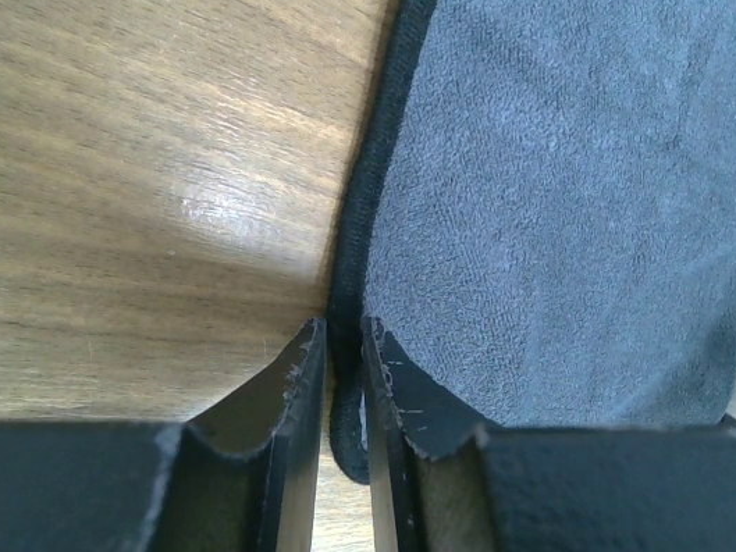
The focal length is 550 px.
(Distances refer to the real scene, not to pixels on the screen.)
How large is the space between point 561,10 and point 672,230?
0.119 meters

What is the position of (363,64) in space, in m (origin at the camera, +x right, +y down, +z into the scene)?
(-0.001, -0.055, 0.139)

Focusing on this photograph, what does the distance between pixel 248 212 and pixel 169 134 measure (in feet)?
0.085

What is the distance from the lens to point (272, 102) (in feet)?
0.418

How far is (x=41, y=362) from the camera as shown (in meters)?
0.114

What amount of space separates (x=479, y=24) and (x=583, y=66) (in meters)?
0.049

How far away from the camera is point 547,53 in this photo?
16.8 centimetres

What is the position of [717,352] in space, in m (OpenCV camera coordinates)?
(0.183, 0.040, 0.292)

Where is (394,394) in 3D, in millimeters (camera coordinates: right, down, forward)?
(4, 20, 92)

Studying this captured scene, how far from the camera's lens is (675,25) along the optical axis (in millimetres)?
202

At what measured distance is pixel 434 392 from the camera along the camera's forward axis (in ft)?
0.305

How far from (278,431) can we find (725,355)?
303 mm

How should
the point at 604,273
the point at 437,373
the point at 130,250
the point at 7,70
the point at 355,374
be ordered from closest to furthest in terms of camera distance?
the point at 7,70 < the point at 130,250 < the point at 355,374 < the point at 437,373 < the point at 604,273

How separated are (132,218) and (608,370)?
0.665ft

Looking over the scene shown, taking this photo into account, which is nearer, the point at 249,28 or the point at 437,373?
the point at 249,28

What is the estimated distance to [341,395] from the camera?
157 millimetres

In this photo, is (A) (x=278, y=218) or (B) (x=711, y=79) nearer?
(A) (x=278, y=218)

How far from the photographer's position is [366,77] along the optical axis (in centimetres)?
14.1

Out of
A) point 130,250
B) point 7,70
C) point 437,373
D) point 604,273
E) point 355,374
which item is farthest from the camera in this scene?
point 604,273

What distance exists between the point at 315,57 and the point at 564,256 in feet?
0.390

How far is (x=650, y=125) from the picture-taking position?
8.27 inches

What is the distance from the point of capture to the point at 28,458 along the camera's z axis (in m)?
0.033

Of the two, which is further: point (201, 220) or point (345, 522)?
point (345, 522)
